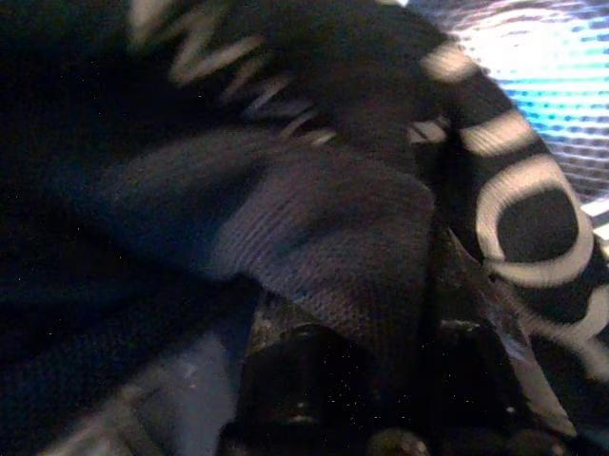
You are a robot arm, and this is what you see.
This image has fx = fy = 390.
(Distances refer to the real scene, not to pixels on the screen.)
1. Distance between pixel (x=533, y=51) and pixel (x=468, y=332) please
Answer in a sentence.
Between pixel (x=533, y=51) and pixel (x=468, y=332), the distance is 19.1 inches.
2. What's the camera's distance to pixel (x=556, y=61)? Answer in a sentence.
Looking through the camera, pixel (x=556, y=61) is about 16.5 inches away.
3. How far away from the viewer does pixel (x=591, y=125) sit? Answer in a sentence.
Pixel (x=591, y=125) sits 17.2 inches from the camera.
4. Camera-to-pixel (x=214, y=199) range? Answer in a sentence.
The distance between the camera and pixel (x=214, y=199) comes out to 2.4 inches.
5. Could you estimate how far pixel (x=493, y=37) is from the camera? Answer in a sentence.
Pixel (x=493, y=37) is at a depth of 17.4 inches.
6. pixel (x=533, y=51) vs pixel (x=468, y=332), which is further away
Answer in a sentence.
Ranking pixel (x=533, y=51) and pixel (x=468, y=332) by depth, the farther comes out as pixel (x=533, y=51).
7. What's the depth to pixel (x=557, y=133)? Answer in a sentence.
The distance between the lens and pixel (x=557, y=133) is 18.1 inches.
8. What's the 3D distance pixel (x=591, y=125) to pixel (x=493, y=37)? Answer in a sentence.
The estimated distance from pixel (x=493, y=37) to pixel (x=591, y=125) is 5.9 inches.
